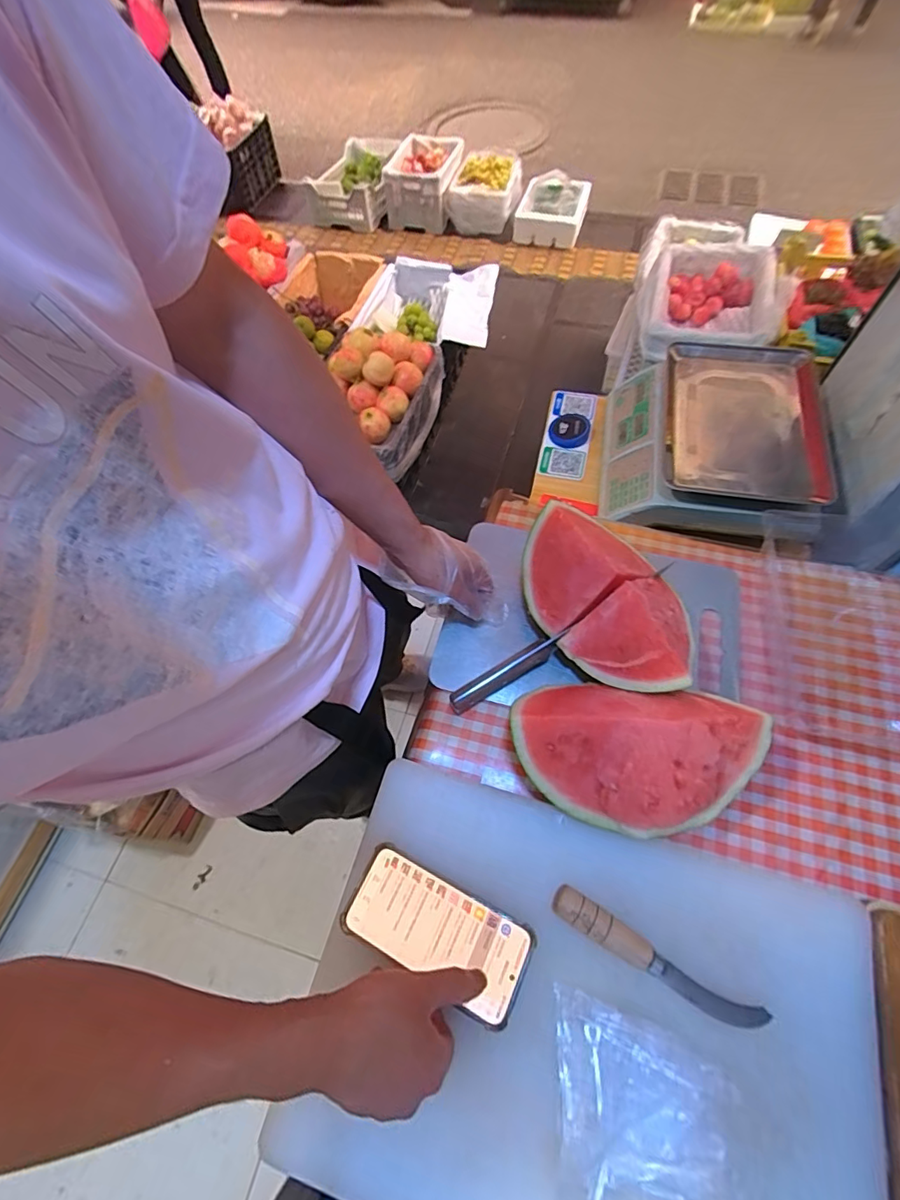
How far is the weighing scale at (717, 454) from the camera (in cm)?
80.8
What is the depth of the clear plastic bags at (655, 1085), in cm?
35.7
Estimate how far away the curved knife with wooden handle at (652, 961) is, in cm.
40.2
